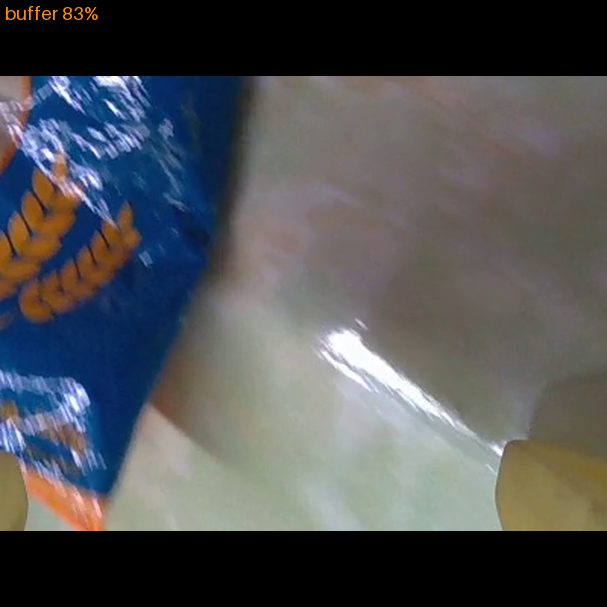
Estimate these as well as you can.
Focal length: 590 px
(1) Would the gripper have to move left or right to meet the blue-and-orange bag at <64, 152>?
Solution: left
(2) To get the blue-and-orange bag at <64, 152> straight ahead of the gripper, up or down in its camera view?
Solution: up
